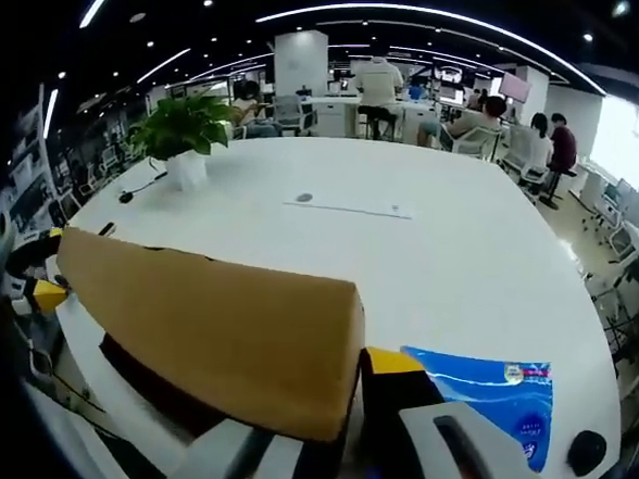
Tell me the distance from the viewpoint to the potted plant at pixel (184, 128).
21.1 inches
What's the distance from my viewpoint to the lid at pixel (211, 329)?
3.1 inches
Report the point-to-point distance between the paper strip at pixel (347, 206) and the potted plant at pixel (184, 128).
21.2 inches
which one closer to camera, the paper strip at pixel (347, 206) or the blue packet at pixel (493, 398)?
the blue packet
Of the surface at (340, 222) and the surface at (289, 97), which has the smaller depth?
the surface at (340, 222)
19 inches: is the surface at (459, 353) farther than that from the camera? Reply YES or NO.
NO
